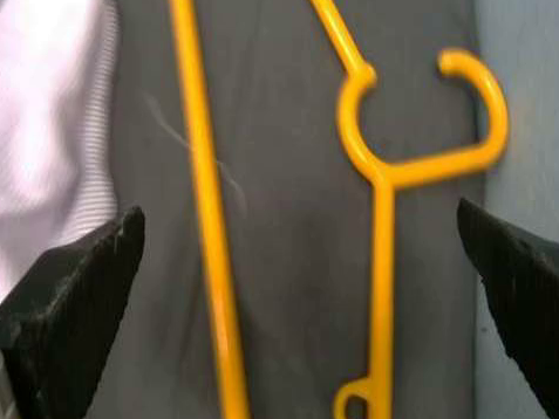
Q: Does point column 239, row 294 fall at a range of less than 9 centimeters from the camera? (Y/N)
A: N.
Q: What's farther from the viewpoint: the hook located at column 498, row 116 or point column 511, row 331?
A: The hook located at column 498, row 116.
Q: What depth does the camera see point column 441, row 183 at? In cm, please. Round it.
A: 25 centimeters.
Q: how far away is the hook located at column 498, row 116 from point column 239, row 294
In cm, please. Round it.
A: 18 centimeters.
